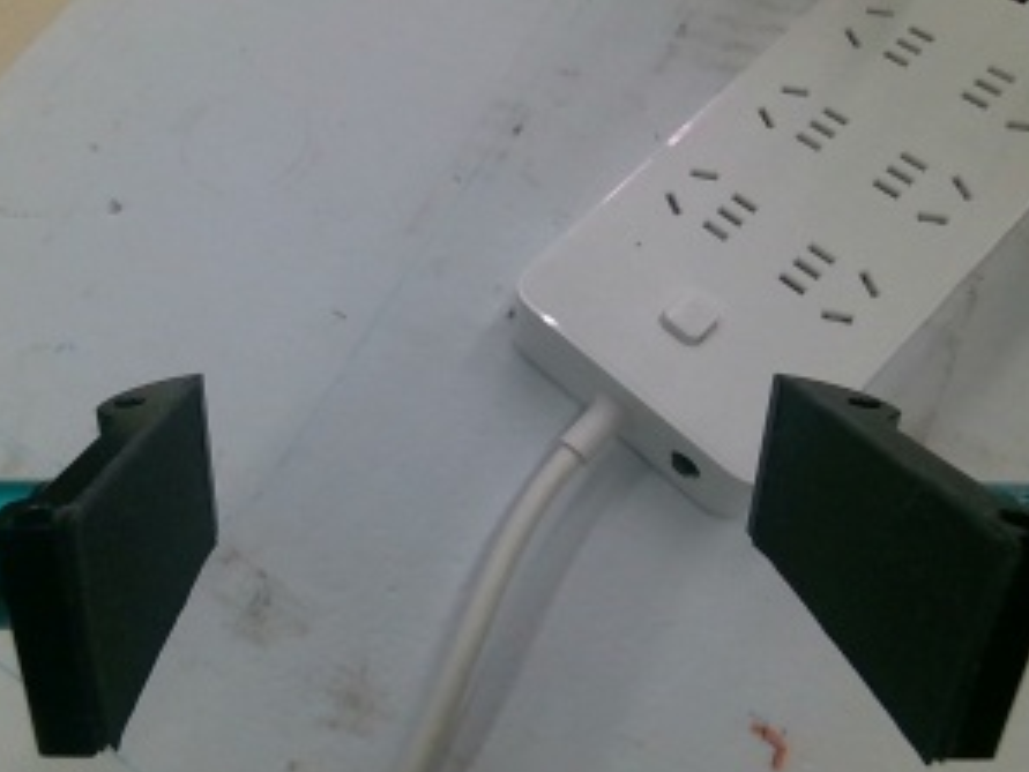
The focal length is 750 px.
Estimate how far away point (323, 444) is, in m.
0.228
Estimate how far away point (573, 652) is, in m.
0.195
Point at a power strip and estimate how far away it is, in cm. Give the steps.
Position in the image: (795, 230)
Edge pixels: (738, 76), (949, 292)
Size in pixels = √((949 - 738)² + (292 - 76)²) = 302 px
Actual size ≈ 8.9 cm
Distance = focal length × actual size / size in pixels = 750 × 8.9 / 302 = 22.1 cm
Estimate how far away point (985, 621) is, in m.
0.066
